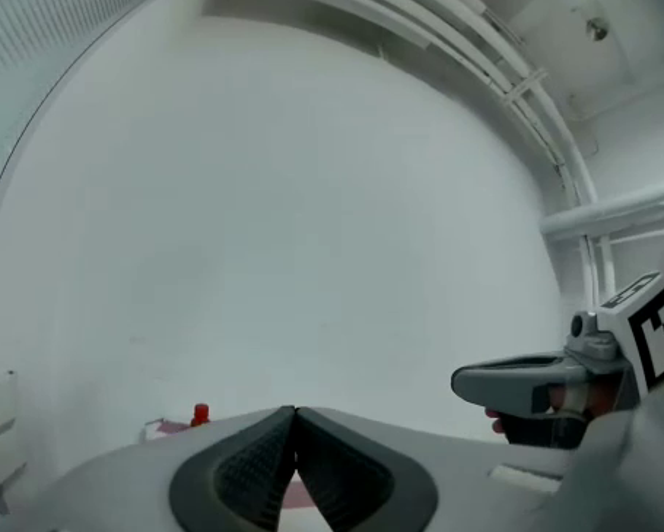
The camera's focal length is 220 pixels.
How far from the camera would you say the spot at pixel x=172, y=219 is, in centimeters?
About 52.2 cm from the camera.

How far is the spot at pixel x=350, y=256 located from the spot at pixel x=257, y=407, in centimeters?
approx 53.4 cm

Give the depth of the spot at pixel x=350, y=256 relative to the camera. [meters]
Somewhere near 0.717 m.

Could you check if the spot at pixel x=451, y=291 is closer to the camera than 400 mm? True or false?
false

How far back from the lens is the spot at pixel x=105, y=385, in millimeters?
Roughly 342 mm.

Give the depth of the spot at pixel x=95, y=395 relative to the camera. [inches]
12.6 in.

